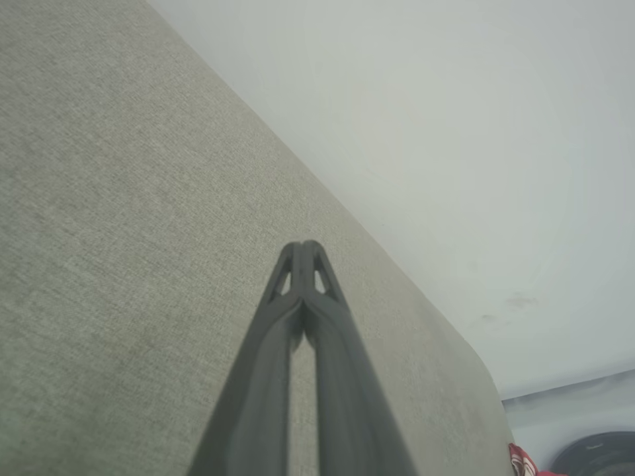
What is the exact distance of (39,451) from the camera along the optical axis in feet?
0.380

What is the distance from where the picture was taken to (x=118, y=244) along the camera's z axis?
17.2 centimetres

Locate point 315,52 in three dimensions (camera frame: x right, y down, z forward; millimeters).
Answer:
(-4, -295, 502)

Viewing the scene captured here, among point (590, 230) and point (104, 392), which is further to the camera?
point (590, 230)

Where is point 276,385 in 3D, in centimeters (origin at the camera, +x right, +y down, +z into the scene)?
(-0.8, 2.8, 6.3)

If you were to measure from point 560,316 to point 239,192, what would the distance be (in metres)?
0.972

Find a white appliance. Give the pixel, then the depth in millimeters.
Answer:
[630, 457], 914 millimeters

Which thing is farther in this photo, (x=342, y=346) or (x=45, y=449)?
(x=45, y=449)

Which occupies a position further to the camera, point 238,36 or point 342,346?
point 238,36

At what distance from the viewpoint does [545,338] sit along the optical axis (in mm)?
937

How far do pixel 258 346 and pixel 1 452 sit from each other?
0.117 m

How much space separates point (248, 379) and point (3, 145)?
0.586 ft

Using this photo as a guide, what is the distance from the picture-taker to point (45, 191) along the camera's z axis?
15.5 centimetres

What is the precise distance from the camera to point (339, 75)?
0.521 m

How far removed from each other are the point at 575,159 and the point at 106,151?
73.3 centimetres

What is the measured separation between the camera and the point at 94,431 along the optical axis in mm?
131

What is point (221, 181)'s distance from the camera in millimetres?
263

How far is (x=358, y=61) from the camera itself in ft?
1.661
